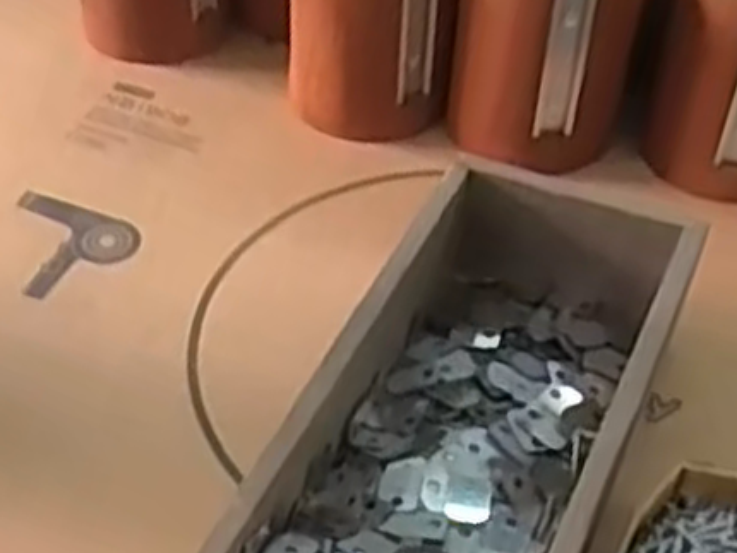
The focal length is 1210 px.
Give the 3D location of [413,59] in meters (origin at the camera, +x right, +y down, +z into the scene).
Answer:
(0.020, -0.099, 0.575)

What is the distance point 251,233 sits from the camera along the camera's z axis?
0.544 meters

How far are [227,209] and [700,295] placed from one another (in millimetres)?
208

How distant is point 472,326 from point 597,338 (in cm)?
4.9

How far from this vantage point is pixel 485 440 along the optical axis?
43.6 cm

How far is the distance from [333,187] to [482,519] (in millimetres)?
221

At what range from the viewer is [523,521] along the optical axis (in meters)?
0.396

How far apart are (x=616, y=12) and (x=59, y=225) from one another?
25.6cm

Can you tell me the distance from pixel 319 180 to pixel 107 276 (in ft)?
0.377

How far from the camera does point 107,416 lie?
0.461 meters

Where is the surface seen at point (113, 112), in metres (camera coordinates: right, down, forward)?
(-0.127, -0.081, 0.603)

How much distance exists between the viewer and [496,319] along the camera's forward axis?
1.606 ft

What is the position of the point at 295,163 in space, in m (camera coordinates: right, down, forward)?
(-0.036, -0.053, 0.584)

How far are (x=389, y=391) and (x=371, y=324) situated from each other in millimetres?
45

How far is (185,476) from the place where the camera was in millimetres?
442

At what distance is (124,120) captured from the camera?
0.599m

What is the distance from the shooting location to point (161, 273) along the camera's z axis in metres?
0.521

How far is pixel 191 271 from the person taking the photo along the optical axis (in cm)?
52.2
